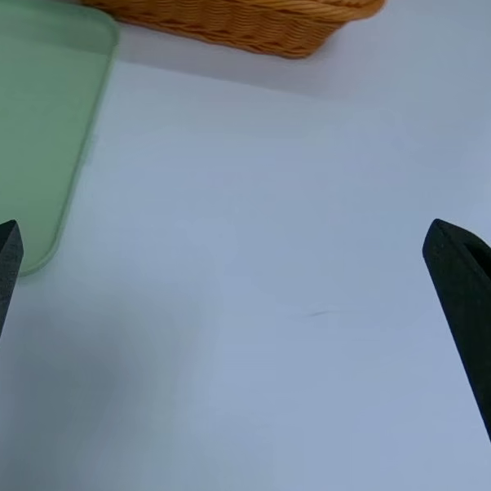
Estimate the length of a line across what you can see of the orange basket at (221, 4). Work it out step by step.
Physical span ≈ 23.6 cm
Opposite edges: (103, 11), (378, 11)
Span in the image = 378 - 103 = 275 px
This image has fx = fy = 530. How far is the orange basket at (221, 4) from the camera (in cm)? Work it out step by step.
Depth = focal length · physical span / span in the image = 530 · 23.6 / 275 = 45.5 cm
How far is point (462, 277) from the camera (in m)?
0.102
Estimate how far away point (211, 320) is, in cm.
38.6
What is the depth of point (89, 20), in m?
0.482
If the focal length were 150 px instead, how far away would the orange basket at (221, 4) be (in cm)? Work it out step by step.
Depth = focal length · physical span / span in the image = 150 · 23.6 / 275 = 12.9 cm
